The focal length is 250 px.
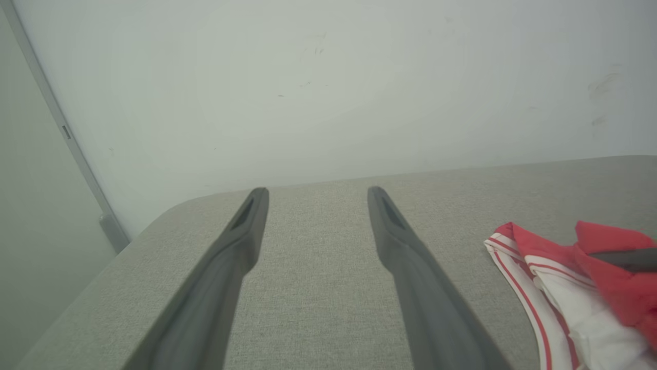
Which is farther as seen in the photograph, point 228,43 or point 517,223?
point 228,43

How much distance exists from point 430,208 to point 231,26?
0.574 metres

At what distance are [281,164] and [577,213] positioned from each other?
615 millimetres

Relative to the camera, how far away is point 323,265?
301 mm

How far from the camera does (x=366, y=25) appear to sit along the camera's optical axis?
0.568 m

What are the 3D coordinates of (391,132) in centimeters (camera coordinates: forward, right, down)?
(67.3, 17.0, -11.4)

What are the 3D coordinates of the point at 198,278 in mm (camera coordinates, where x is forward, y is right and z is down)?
(67, -34, 28)

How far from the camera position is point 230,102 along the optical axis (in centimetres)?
64.3

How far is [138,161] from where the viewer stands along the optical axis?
72.0 centimetres

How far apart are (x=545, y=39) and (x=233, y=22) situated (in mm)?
734

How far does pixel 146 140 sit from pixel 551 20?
106.6cm

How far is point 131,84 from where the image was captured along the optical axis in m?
0.625

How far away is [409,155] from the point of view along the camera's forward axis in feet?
2.302

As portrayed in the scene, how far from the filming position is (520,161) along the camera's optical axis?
0.714 m

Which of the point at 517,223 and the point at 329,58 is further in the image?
the point at 329,58

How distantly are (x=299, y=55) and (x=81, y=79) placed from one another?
57.0 centimetres

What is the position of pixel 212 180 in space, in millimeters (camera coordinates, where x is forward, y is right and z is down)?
(743, -341, 13)

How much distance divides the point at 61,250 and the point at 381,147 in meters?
0.941

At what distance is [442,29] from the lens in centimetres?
57.1

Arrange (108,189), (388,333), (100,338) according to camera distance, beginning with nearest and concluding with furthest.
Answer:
(388,333)
(100,338)
(108,189)

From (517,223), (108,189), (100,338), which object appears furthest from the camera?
(108,189)

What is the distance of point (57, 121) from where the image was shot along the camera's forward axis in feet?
2.097

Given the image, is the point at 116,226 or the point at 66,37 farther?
the point at 116,226
